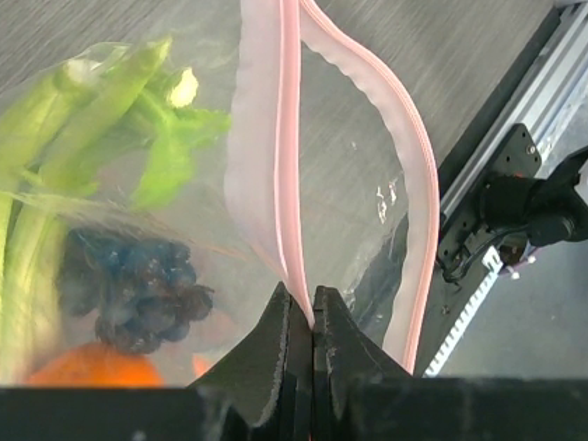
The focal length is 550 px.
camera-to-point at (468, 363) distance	63.3cm
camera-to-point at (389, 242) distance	54.1cm
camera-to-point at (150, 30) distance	38.3cm
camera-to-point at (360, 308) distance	53.0cm
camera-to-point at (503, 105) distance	62.9cm
